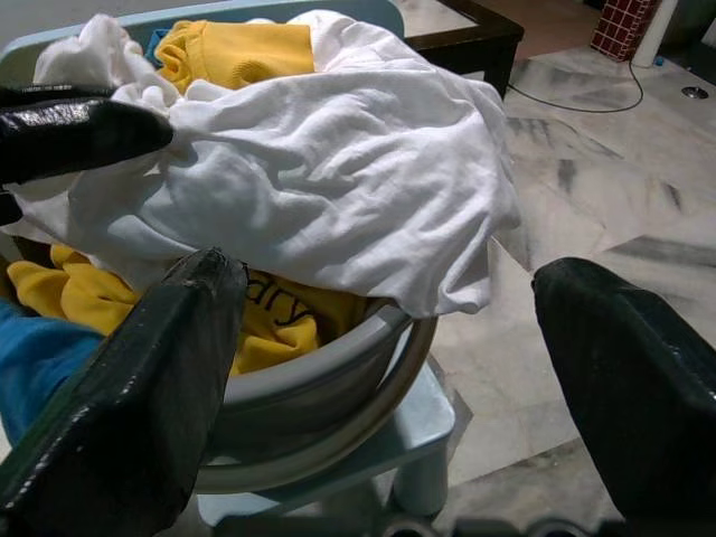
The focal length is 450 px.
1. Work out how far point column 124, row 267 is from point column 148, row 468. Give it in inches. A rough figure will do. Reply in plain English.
Taking depth into account, point column 124, row 267 and point column 148, row 468 are 9 inches apart.
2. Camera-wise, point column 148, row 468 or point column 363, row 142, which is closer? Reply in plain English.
Comparing point column 148, row 468 and point column 363, row 142, the smaller distance from the camera belongs to point column 148, row 468.
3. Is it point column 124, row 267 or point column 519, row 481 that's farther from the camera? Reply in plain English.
Of point column 124, row 267 and point column 519, row 481, the one with the larger depth is point column 519, row 481.
